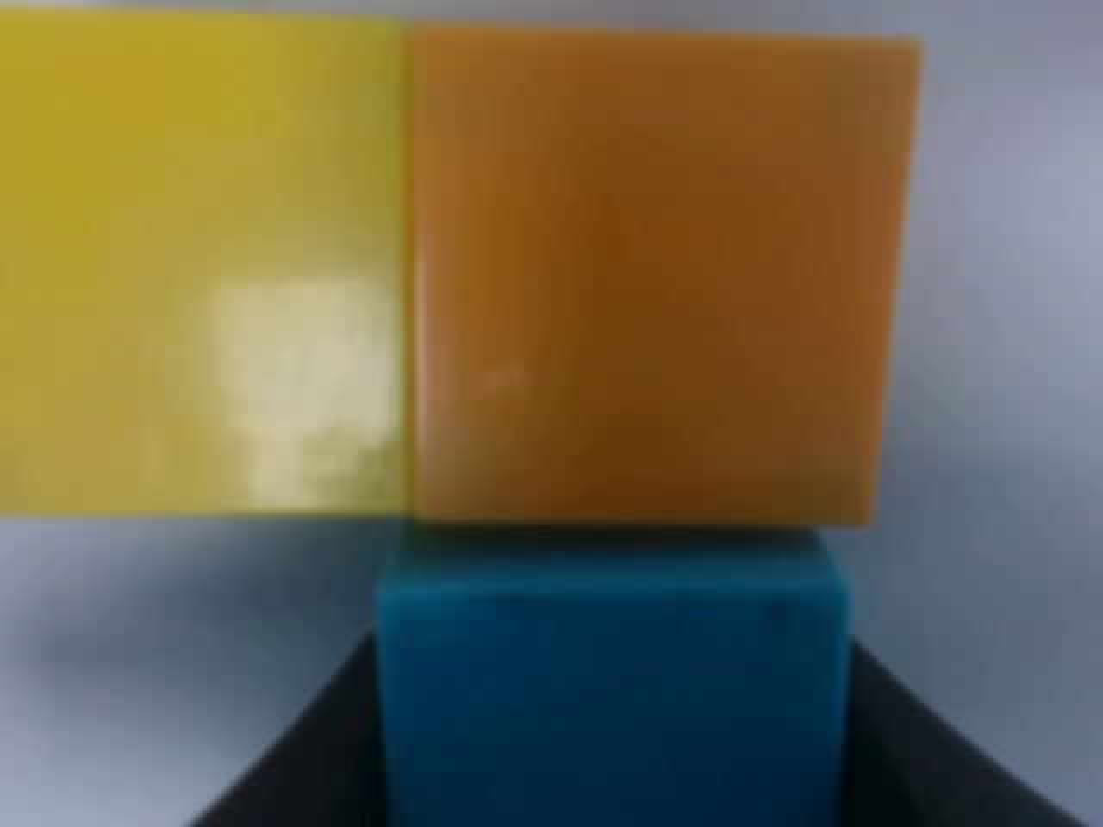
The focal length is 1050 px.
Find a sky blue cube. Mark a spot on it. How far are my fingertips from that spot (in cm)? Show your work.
Where the fingertips would meet: at (576, 676), depth ≈ 12.0 cm
Sky blue cube: at (612, 681), depth ≈ 9.4 cm
Ahead = object depth − fingertip depth = 9.4 − 12.0 = -2.6 cm
Right of the fingertips ≈ 0.3 cm
Down from the fingertips ≈ -0.6 cm
Distance = √(ahead² + right² + down²) = √((-2.6)² + 0.3² + (-0.6)²) = 2.7 cm
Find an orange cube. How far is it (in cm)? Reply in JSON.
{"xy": [664, 278], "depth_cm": 9.2}
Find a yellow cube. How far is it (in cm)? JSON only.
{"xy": [209, 259], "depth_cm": 9.6}
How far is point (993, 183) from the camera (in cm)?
12.3
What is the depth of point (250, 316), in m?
0.10
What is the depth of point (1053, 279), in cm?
12.6
